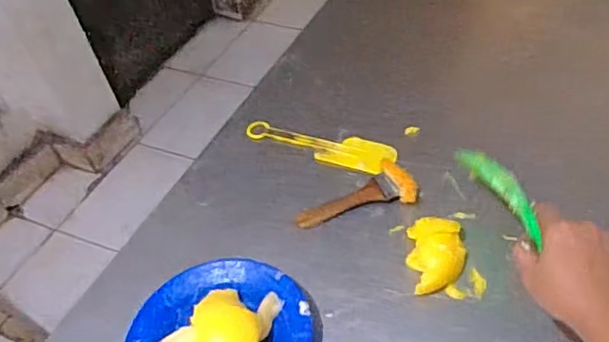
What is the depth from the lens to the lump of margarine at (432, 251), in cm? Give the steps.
Opposite edges: (434, 216), (434, 295)
Physical span across the view ≈ 7.9 cm
Span in pixels = 295 - 216 = 79 px
Focal length ≈ 570 px
Distance from the camera = focal length * physical span / span in pixels = 570 * 7.9 / 79 = 57.0 cm
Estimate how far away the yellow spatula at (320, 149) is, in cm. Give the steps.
Opposite edges: (245, 132), (396, 163)
Physical span across the view ≈ 18.9 cm
Span in pixels = sqrt((396 - 245)^2 + (163 - 132)^2) = 154 px
Distance from the camera = focal length * physical span / span in pixels = 570 * 18.9 / 154 = 70.0 cm
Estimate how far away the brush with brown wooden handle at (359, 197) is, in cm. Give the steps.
Opposite edges: (295, 220), (418, 190)
Physical span across the view ≈ 14.2 cm
Span in pixels = sqrt((418 - 295)^2 + (220 - 190)^2) = 127 px
Distance from the camera = focal length * physical span / span in pixels = 570 * 14.2 / 127 = 63.7 cm
